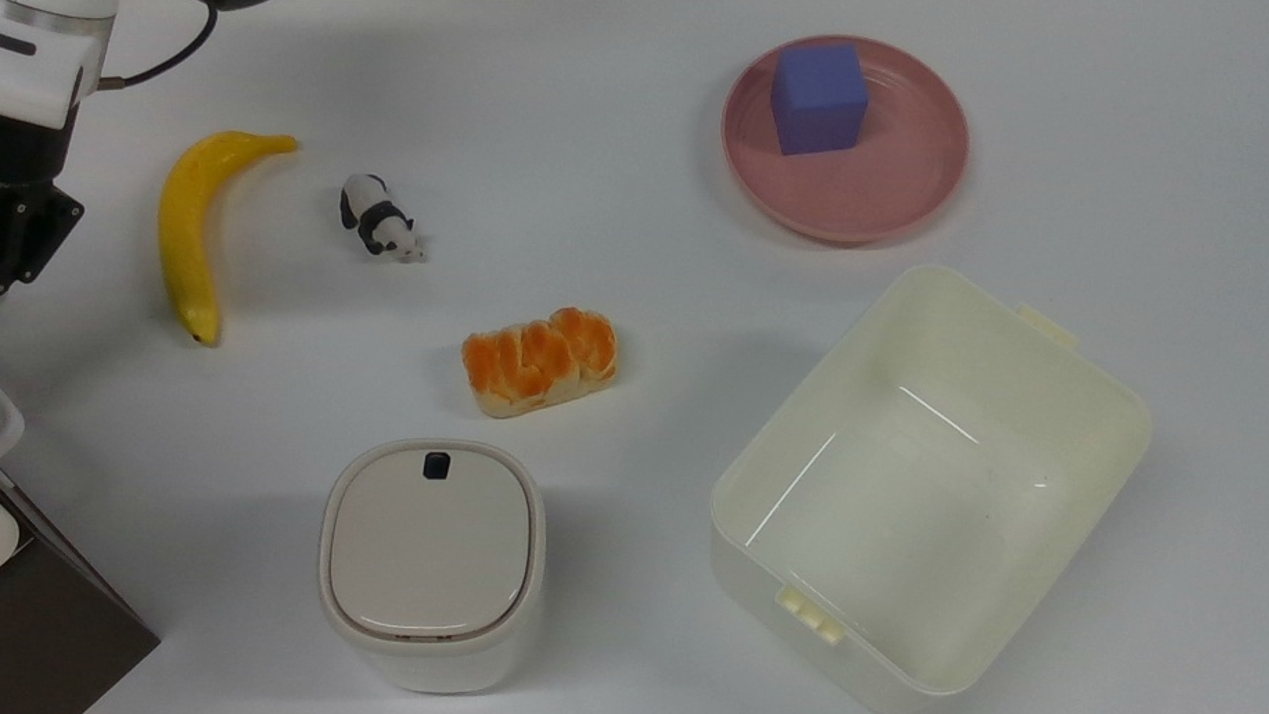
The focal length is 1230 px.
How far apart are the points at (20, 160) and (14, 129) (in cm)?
1.8
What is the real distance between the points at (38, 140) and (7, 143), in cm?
1.6
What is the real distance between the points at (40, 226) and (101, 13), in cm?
16.6
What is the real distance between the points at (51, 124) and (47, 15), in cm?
5.9
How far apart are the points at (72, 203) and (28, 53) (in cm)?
15.8
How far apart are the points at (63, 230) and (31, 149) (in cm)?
10.1
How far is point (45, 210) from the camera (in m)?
0.75
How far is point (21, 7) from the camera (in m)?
0.62
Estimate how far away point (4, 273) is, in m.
0.74
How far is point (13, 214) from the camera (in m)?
0.71
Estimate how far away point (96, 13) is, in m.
0.64
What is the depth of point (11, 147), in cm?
65.9
